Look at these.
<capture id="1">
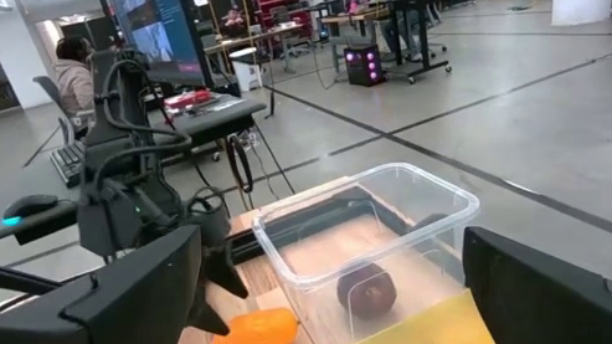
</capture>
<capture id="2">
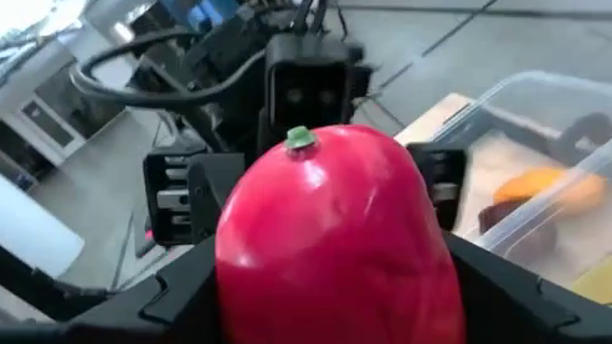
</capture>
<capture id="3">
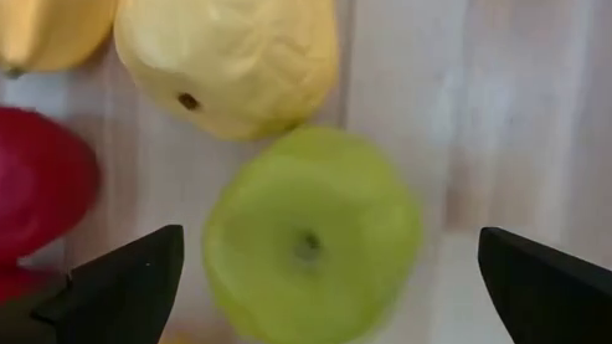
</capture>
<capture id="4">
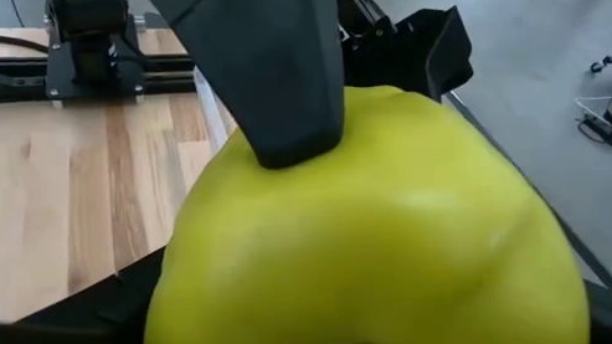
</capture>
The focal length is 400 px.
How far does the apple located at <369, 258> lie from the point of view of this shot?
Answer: 0.2ft
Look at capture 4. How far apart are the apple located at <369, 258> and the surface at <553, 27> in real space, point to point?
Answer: 13.3ft
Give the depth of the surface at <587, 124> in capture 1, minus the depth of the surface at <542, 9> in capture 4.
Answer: -2.2ft
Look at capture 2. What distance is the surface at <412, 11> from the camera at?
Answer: 12.3ft
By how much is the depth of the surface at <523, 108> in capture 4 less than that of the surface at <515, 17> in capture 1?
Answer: 11.6ft
